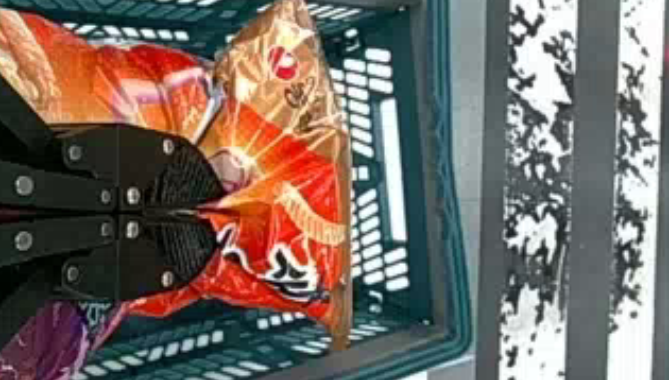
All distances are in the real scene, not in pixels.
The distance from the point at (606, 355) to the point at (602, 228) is 0.6m.
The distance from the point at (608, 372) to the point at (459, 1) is 1.7m.
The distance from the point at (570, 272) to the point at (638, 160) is 0.7m.
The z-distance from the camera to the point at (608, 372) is 1.9m.
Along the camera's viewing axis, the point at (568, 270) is 1.8m out.
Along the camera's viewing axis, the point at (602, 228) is 1.9m out.
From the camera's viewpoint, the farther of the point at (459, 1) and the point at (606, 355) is the point at (606, 355).
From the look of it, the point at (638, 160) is 2.0m from the camera.
